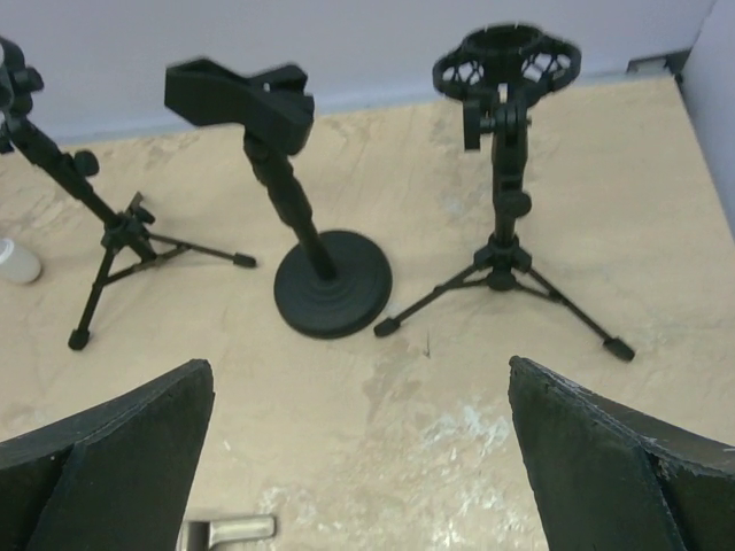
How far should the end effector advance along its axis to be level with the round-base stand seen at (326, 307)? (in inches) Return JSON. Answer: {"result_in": 8}
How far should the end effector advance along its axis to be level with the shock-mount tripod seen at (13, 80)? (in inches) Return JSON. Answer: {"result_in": 10}
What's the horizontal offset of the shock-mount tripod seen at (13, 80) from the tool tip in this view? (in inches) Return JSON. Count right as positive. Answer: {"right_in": -10}
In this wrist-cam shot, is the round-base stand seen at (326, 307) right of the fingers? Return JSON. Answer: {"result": false}
